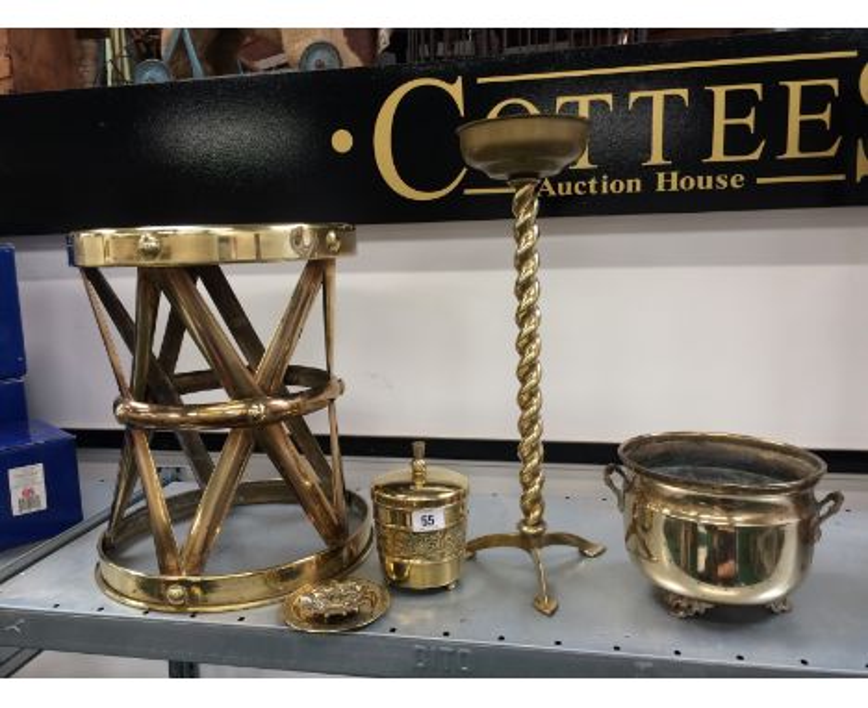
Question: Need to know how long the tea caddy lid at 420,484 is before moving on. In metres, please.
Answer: 0.113 metres

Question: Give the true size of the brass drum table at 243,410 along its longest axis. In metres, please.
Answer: 0.441 metres

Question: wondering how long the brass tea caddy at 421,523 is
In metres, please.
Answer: 0.170 metres

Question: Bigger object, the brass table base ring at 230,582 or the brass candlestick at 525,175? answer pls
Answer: The brass candlestick

